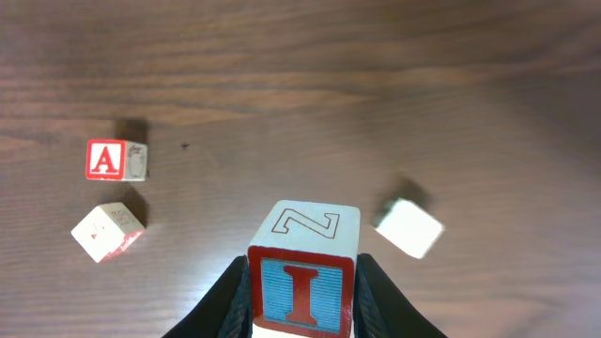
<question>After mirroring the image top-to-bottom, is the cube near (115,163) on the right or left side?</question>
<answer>left</answer>
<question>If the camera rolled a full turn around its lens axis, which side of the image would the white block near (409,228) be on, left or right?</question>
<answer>right</answer>
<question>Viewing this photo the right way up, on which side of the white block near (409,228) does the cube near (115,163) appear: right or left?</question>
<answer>left</answer>
